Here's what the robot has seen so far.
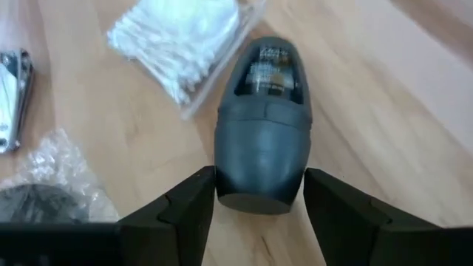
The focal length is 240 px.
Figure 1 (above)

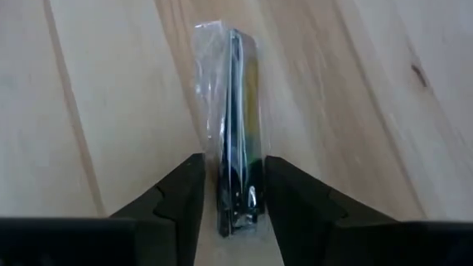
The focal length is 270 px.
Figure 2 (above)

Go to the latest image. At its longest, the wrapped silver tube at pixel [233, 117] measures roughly 7.4 cm.
